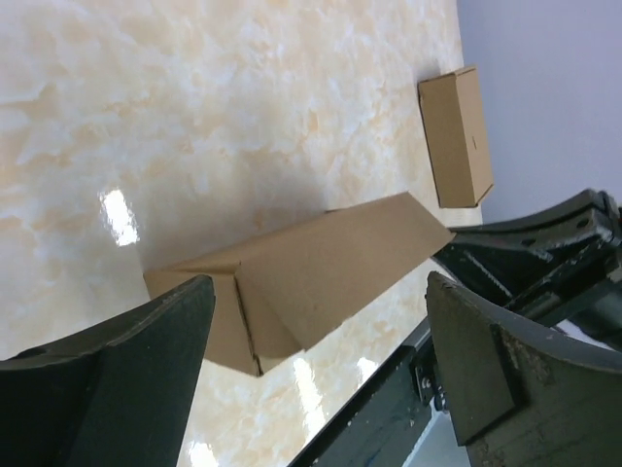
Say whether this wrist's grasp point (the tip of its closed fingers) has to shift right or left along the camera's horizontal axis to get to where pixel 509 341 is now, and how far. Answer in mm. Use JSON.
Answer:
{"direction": "right", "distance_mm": 41}

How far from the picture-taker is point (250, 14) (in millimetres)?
295

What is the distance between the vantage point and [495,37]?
65.2cm

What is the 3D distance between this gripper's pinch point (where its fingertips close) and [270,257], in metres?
0.05

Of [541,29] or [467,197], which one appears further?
[541,29]

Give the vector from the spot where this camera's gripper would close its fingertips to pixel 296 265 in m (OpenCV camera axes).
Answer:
(-0.011, -0.003, 0.044)

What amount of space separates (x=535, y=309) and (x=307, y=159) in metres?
0.22

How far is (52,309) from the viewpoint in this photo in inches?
7.68

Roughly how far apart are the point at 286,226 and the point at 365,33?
25.0 centimetres

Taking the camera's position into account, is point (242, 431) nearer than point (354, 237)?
No

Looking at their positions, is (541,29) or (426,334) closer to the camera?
(426,334)

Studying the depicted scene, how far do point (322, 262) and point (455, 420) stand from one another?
0.10 metres

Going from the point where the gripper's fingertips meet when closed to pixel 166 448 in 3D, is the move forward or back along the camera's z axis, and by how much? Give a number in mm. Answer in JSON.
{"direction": "back", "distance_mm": 46}

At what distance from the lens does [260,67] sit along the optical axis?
0.30 metres

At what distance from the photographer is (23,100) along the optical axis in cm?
18.7

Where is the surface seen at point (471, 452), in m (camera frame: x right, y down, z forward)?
(0.043, 0.060, 0.103)

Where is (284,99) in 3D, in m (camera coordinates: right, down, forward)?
(-0.027, -0.114, 0.323)

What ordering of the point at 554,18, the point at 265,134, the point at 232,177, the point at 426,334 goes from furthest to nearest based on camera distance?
1. the point at 554,18
2. the point at 426,334
3. the point at 265,134
4. the point at 232,177

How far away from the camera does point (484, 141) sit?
55.6 cm

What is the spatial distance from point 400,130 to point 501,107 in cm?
32.3

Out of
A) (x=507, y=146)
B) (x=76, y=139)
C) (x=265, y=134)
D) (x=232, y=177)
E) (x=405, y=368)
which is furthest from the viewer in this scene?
(x=507, y=146)

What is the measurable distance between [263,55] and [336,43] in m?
0.11

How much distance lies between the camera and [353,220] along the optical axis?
0.799ft

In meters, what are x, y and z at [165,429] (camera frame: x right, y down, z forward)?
(-0.041, 0.053, 0.103)

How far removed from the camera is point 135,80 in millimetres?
228

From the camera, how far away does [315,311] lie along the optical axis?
0.18 meters

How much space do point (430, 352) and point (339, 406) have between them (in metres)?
0.18
